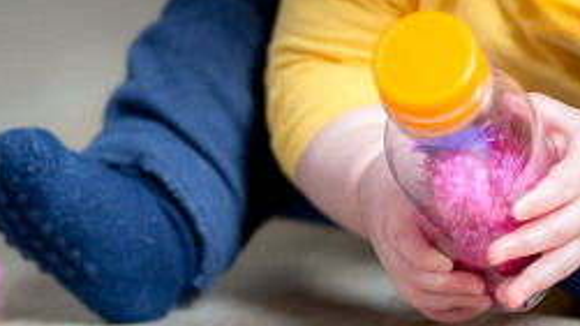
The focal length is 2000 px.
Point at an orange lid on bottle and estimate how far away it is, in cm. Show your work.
Position in the image: (430, 70)
Opposite edges: (410, 15), (449, 126)
Apparent size = √((449 - 410)² + (126 - 15)²) = 118 px
Physical size ≈ 4.0 cm
Distance = focal length × physical size / apparent size = 2000 × 4.0 / 118 = 67.8 cm
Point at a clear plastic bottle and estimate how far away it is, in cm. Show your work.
Position in the image: (458, 137)
Opposite edges: (417, 12), (528, 306)
Apparent size = √((528 - 417)² + (306 - 12)²) = 314 px
Physical size ≈ 11.4 cm
Distance = focal length × physical size / apparent size = 2000 × 11.4 / 314 = 72.6 cm
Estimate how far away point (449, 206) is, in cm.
75.0
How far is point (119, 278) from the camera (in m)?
0.861
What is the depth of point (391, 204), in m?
0.795
